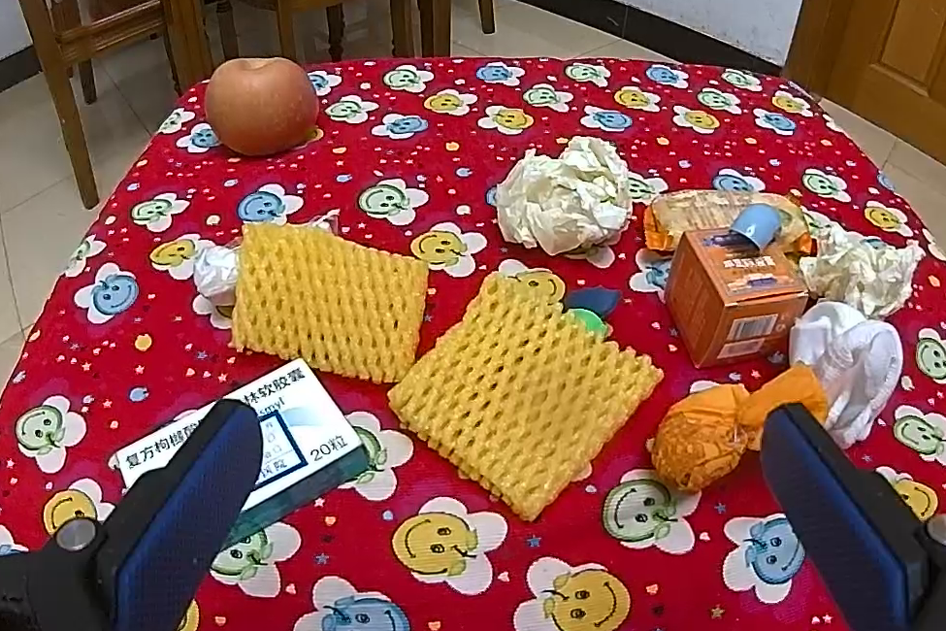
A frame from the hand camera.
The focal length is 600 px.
Which of the two, the white tissue wad at (x=563, y=202) or the orange box, is further from the camera?
The white tissue wad.
Tell me the width of the white tissue wad at (x=563, y=202) in the real world.
~4.7 cm.
I need the length of the white tissue wad at (x=563, y=202).
~6.8 cm.
